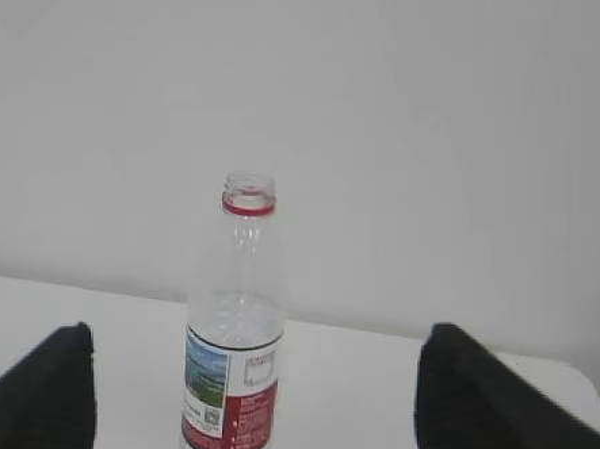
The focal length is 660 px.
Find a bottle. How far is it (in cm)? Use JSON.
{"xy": [236, 296], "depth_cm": 39.8}
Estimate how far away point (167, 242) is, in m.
0.67
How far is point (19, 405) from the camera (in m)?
0.09
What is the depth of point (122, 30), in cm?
57.9
